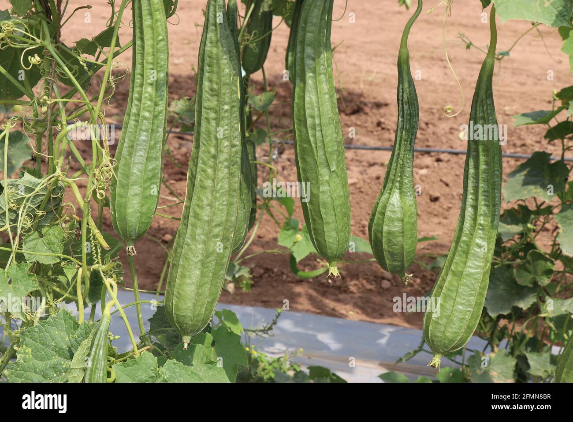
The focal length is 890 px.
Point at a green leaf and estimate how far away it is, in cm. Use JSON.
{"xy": [48, 349], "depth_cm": 91.2}
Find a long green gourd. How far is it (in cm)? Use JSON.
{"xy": [469, 230], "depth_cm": 91.2}
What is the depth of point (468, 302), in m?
0.909
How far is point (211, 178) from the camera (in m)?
0.850
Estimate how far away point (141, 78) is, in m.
0.851
